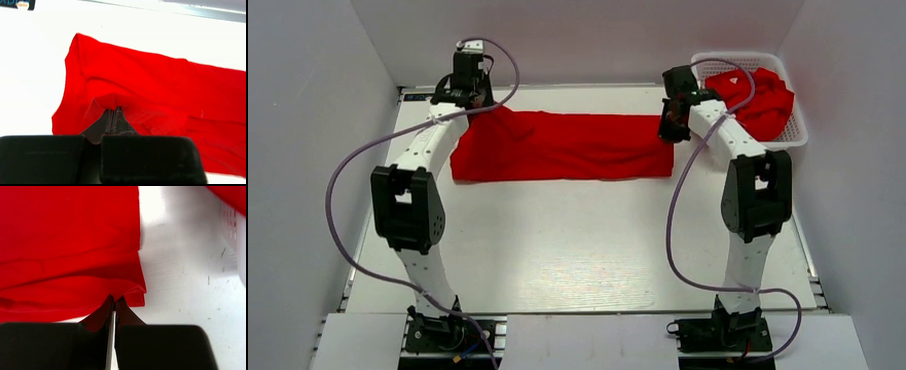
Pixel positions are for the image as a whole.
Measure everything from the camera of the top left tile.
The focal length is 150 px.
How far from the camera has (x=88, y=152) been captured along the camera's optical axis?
0.156 feet

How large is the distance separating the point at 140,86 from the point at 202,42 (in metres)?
0.174

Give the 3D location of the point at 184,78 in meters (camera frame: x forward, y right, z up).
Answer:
(0.326, 0.139, 0.032)

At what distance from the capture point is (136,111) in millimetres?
289

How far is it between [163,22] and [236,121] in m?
0.268

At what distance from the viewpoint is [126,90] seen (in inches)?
12.69

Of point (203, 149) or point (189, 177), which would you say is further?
point (203, 149)

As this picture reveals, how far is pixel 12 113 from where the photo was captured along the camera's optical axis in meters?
0.318

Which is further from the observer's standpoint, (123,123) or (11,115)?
(11,115)

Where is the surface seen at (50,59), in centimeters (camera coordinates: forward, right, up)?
(32.5, -15.0, 7.4)

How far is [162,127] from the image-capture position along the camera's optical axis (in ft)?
1.017

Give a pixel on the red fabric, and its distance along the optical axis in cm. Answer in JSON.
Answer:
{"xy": [153, 88], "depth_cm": 31.9}

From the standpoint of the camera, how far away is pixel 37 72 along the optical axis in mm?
323

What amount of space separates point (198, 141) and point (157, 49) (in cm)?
21.6

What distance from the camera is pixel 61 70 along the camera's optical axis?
325mm

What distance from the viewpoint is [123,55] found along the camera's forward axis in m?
0.326

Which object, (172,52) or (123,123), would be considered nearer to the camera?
(123,123)

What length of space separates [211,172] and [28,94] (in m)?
0.427
